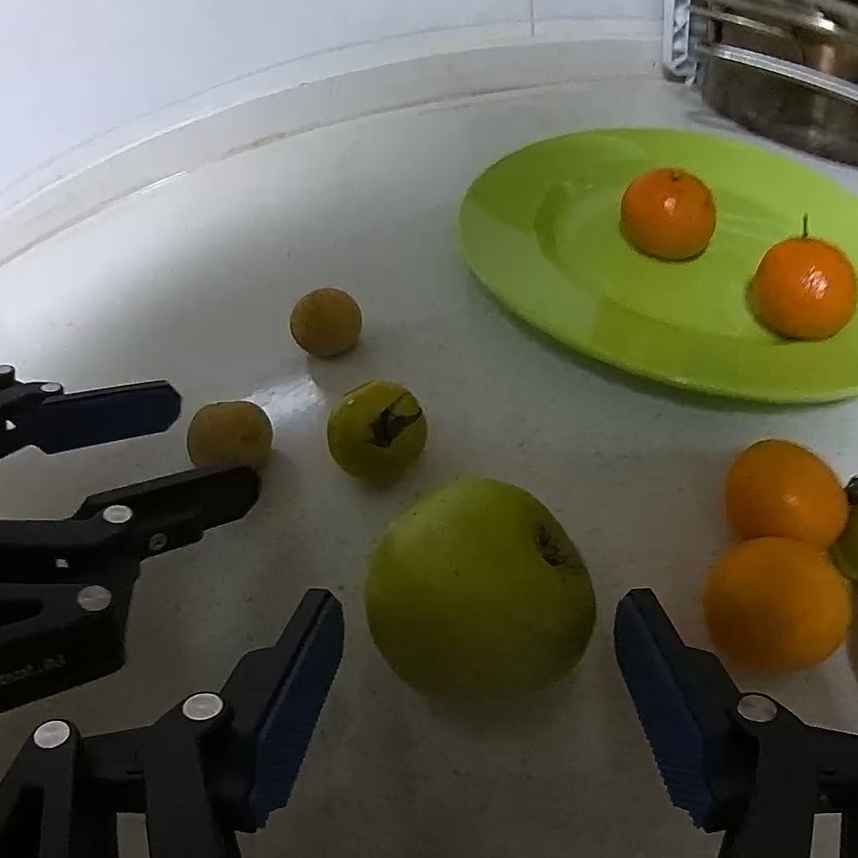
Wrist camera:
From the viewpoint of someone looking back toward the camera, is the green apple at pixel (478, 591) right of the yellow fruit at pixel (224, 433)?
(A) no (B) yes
(A) no
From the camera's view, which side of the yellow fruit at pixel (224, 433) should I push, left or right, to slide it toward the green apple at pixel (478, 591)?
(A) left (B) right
(A) left
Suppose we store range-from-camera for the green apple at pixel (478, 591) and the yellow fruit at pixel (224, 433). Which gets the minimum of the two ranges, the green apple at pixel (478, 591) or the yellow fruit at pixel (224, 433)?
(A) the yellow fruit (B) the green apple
(B) the green apple
